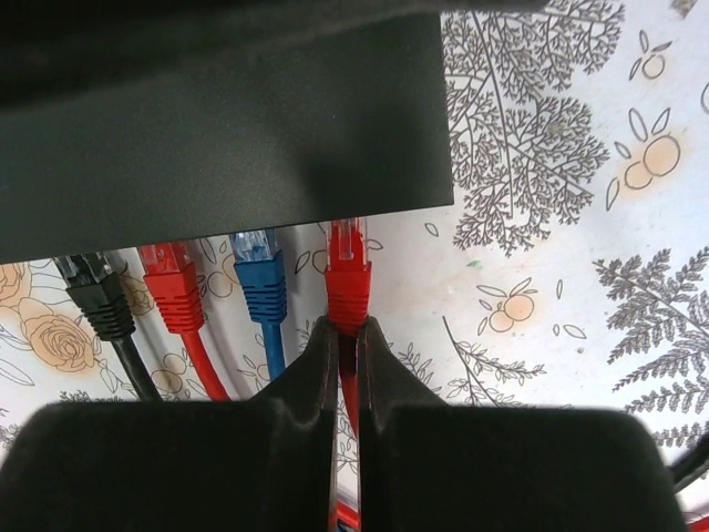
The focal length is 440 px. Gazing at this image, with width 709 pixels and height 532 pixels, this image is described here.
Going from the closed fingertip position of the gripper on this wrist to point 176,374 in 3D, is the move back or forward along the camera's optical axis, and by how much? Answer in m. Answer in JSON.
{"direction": "forward", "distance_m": 0.020}

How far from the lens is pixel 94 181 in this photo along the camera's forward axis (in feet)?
0.368

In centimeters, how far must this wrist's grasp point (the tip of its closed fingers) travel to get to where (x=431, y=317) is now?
2.8

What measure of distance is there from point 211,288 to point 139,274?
26 millimetres

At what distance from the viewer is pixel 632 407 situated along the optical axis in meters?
0.159

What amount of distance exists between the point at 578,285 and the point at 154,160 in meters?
0.131

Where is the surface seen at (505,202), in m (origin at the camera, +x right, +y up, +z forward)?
(0.046, 0.021, 0.131)

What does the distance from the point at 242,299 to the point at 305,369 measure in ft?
0.214

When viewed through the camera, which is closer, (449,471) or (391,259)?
(449,471)

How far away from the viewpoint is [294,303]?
0.498ft

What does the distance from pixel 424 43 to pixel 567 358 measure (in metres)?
0.116

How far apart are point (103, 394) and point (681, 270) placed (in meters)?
0.216

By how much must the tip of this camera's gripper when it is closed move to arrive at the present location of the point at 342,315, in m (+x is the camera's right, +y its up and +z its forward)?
(-0.002, 0.006, -0.021)

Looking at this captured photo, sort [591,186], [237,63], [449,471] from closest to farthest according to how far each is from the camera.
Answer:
[449,471] < [237,63] < [591,186]

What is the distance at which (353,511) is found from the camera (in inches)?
7.34

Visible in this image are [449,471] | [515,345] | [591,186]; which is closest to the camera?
[449,471]

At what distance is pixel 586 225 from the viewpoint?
13.2cm

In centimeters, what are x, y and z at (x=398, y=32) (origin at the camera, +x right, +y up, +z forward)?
(0.9, 5.2, 9.4)

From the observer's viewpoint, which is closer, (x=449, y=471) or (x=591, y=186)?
(x=449, y=471)

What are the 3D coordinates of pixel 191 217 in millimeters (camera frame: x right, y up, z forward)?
(-43, 14, 114)

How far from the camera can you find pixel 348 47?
96mm

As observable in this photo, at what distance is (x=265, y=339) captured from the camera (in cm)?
14.3

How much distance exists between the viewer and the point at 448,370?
15.9 centimetres

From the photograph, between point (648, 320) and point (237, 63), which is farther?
point (648, 320)

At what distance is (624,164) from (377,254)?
0.077 meters

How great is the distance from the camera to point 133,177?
0.365 feet

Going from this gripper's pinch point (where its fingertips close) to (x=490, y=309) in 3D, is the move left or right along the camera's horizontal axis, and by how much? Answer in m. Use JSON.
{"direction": "right", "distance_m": 0.047}
